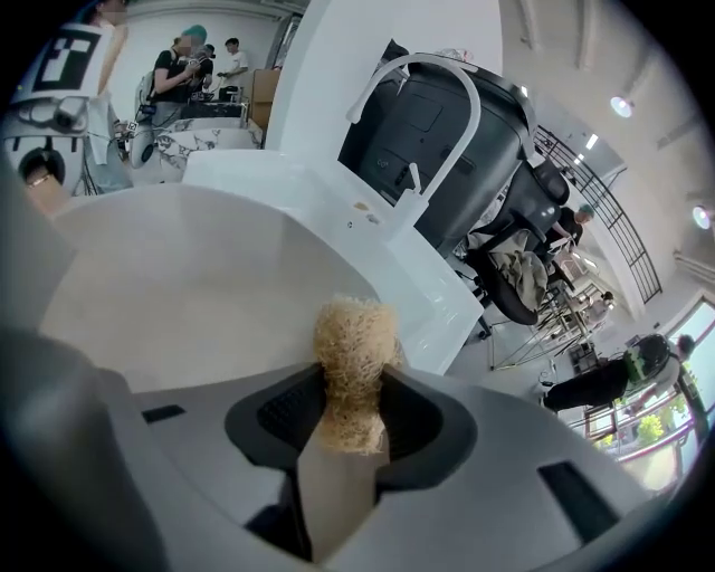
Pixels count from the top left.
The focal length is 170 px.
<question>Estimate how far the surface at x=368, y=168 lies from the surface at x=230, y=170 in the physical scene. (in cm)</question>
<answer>56.8cm</answer>
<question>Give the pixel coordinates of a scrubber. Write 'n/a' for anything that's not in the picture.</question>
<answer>x=355, y=359</answer>
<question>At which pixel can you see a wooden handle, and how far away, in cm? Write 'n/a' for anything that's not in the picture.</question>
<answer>n/a</answer>
